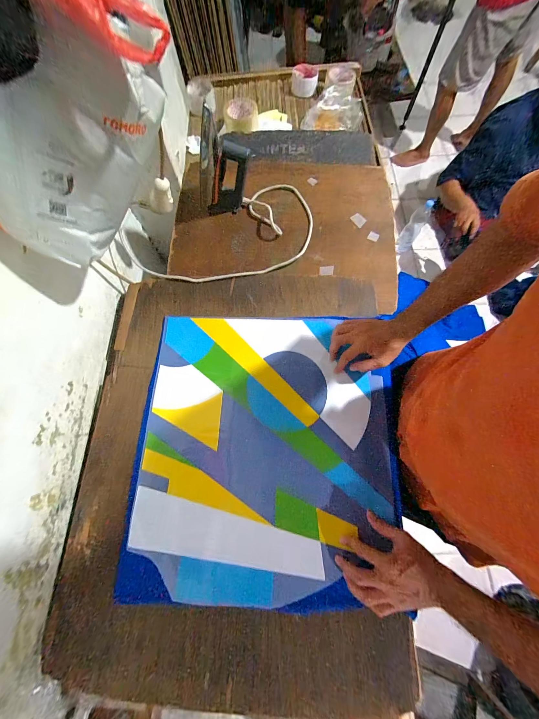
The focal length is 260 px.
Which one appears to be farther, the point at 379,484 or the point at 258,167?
the point at 258,167

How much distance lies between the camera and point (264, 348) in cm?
57.5

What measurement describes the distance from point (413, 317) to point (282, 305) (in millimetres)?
277

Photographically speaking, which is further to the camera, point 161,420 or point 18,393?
point 161,420

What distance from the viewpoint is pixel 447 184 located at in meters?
1.383

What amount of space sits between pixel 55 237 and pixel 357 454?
0.621m

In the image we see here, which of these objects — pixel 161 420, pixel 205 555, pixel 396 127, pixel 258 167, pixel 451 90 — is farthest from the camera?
pixel 396 127

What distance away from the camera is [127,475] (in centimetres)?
54.7

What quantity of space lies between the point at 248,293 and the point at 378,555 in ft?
1.854

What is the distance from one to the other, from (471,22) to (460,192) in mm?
876

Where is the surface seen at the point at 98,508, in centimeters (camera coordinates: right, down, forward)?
(-33.4, 29.0, 50.0)

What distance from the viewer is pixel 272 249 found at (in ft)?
2.208

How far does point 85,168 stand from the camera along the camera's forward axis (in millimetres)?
319

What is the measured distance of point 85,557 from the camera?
0.469m

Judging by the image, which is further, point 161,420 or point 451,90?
point 451,90

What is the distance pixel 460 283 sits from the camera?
1.388ft

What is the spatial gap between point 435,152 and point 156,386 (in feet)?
7.907

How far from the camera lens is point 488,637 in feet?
1.146

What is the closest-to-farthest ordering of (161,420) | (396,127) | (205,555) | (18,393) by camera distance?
(18,393) → (205,555) → (161,420) → (396,127)

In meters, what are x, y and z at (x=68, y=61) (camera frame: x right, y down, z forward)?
(-0.186, -0.276, 0.239)

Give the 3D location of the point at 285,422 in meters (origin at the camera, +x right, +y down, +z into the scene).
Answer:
(0.034, 0.131, 0.534)

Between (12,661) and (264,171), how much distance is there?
1132 millimetres

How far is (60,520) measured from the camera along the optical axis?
0.493 meters
